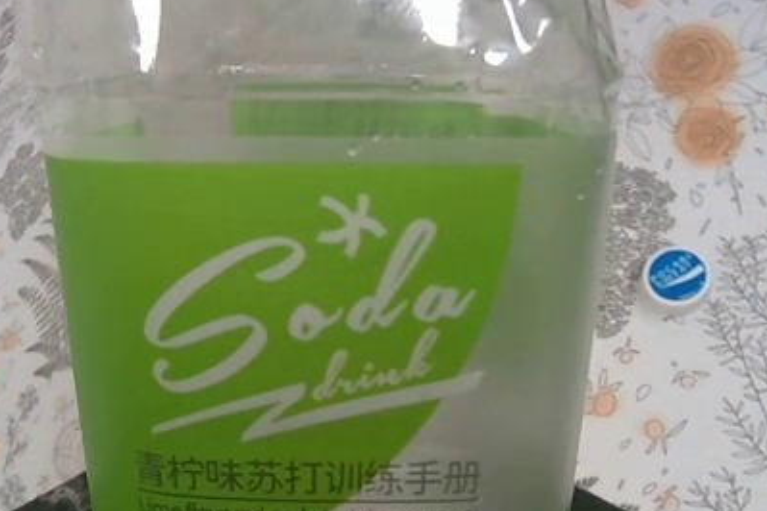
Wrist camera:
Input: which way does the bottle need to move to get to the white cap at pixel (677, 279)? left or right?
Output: right
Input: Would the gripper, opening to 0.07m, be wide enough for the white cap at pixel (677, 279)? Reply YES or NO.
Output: YES.
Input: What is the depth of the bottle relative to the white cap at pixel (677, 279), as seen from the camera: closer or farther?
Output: closer
